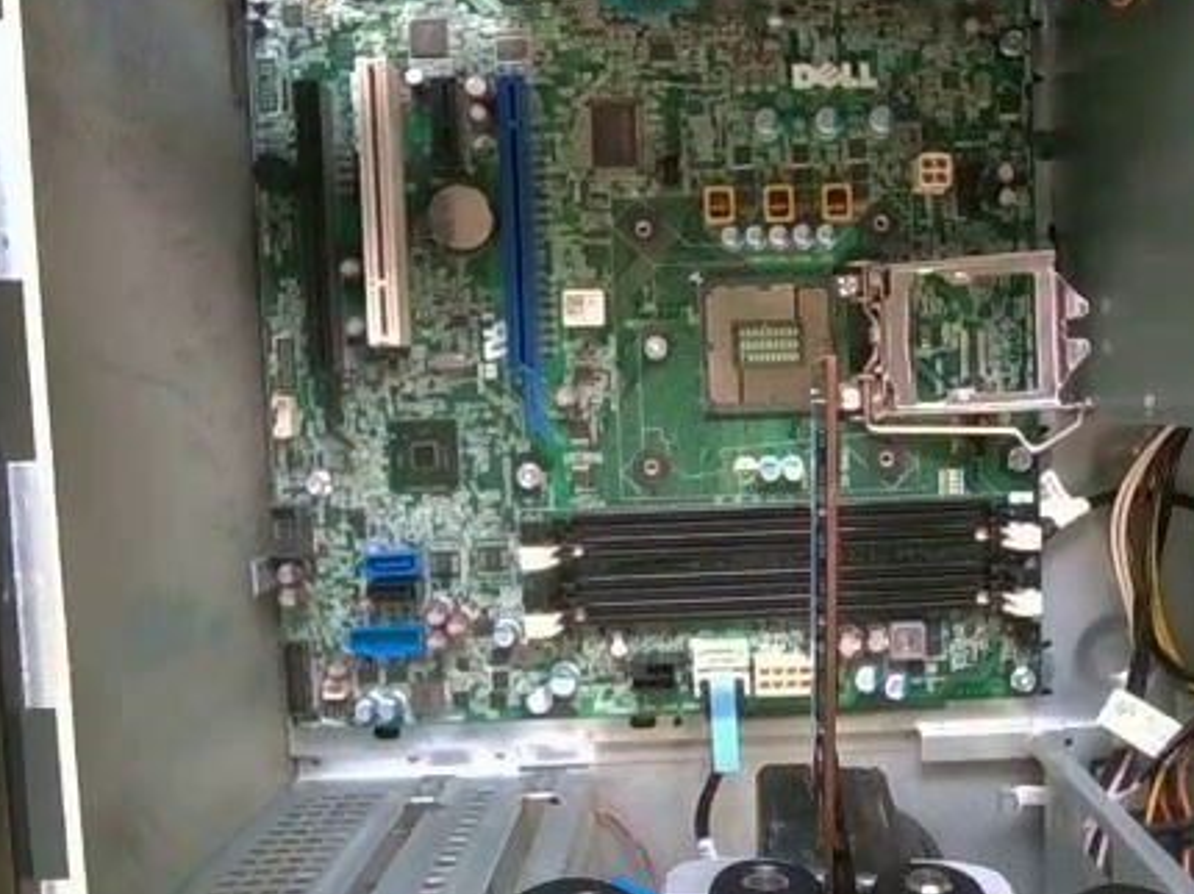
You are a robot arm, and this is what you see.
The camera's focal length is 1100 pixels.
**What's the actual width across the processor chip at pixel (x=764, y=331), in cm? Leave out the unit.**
3.9

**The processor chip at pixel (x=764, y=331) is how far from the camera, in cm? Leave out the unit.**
34.8

